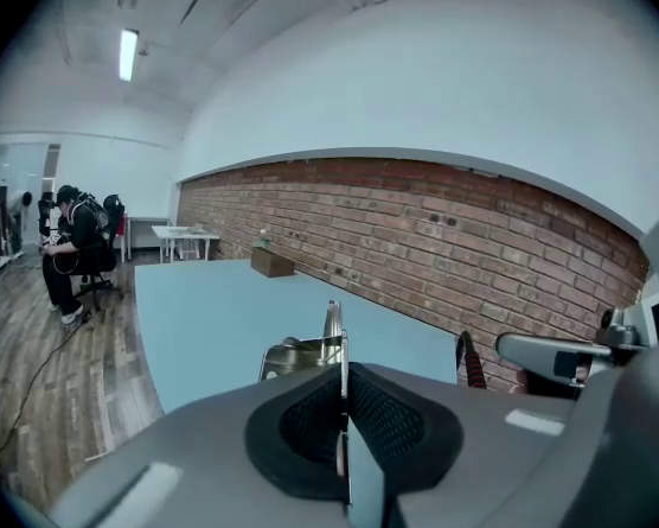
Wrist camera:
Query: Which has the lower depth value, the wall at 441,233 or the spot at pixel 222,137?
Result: The wall at 441,233, I think.
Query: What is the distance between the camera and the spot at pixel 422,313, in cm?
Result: 68.4 cm, roughly.
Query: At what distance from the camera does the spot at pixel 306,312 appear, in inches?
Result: 23.8 in or so.
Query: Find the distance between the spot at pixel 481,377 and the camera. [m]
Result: 0.253 m from the camera.
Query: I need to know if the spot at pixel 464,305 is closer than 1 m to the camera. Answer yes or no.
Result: yes
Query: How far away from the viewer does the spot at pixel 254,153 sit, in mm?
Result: Looks like 1109 mm.
